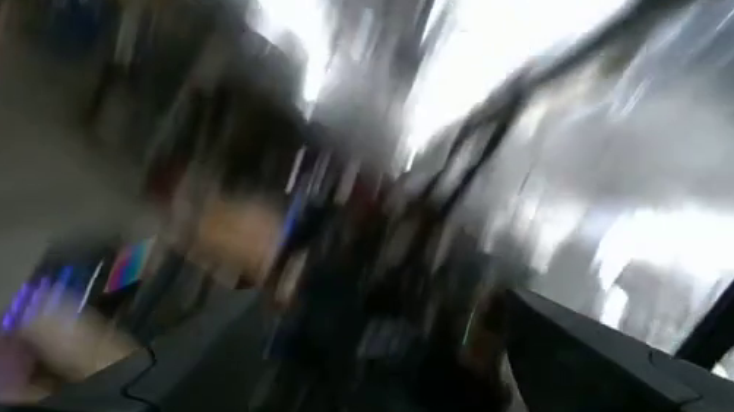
The z-distance from the camera to pixel 228,408 is 0.08 metres.
Depth comparison of pixel 717,75 and pixel 718,360: the farther is pixel 717,75.
Pixel 34,149 sits 3.57 metres from the camera.
Comparing how far pixel 228,396 and pixel 41,205 are from the camera, the nearer is pixel 228,396.
Measured from the camera, pixel 130,209 is 3.80 metres away.
